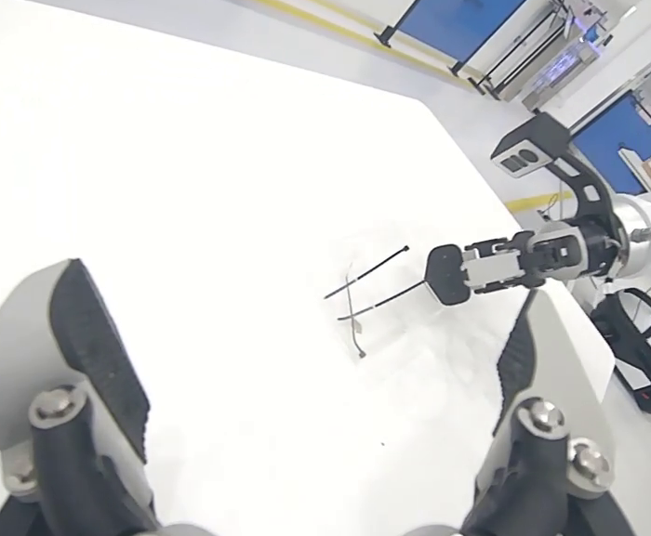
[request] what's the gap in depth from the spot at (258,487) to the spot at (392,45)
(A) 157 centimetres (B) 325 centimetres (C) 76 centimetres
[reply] B
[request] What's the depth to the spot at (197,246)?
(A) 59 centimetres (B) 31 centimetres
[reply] B
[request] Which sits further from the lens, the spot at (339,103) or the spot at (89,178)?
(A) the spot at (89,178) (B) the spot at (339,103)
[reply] B
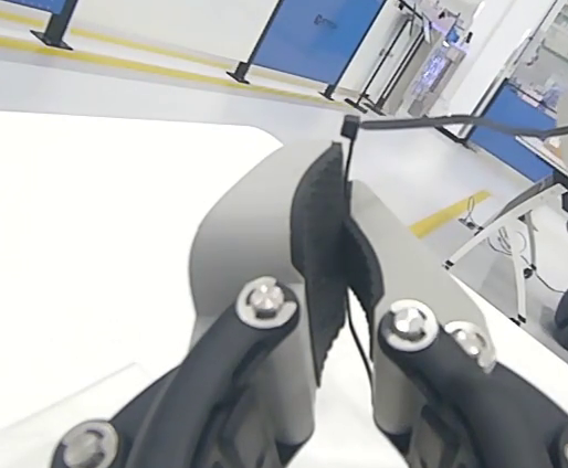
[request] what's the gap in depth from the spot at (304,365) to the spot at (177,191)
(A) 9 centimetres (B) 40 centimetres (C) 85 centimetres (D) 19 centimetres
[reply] B
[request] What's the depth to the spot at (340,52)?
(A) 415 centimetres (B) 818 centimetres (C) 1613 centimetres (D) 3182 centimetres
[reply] A
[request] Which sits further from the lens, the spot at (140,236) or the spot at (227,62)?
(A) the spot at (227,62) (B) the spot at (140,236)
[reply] A
